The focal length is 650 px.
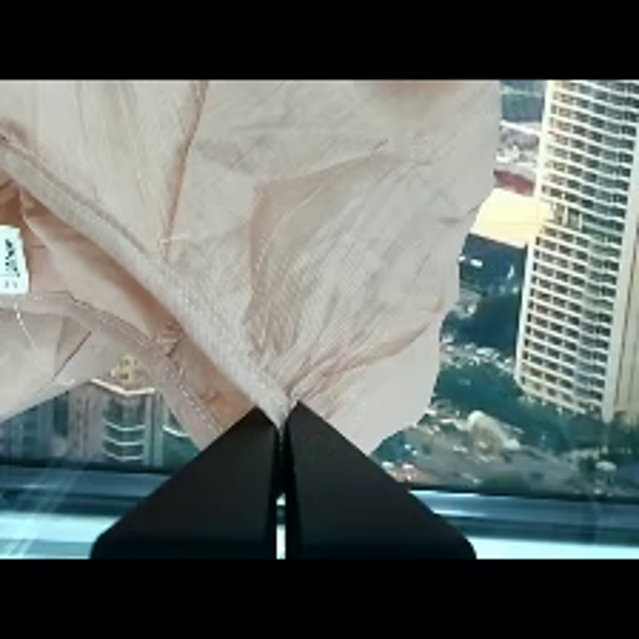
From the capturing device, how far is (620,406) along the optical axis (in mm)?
350

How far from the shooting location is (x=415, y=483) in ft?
1.174

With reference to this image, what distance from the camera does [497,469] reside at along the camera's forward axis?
1.173ft

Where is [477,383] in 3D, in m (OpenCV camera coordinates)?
(0.108, 0.016, 0.351)

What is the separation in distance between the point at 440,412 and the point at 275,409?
221mm

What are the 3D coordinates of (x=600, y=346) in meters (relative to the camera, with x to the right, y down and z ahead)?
(0.171, -0.004, 0.346)

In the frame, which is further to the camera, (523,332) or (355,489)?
(523,332)

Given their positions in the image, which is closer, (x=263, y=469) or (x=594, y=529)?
(x=263, y=469)

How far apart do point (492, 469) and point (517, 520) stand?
32 millimetres

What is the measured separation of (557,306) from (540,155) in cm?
7.8

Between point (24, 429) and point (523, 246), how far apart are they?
0.915 feet

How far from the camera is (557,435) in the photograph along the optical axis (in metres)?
0.355

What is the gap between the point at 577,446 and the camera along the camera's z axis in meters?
0.355

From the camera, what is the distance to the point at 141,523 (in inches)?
3.94

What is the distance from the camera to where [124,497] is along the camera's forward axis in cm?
35.4

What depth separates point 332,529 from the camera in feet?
0.338

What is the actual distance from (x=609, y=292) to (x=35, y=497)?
323mm

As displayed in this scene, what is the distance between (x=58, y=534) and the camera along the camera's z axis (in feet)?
1.163

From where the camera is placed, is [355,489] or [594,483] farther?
[594,483]

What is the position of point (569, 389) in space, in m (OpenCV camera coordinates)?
(0.156, 0.019, 0.350)

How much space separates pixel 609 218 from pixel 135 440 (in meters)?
0.272
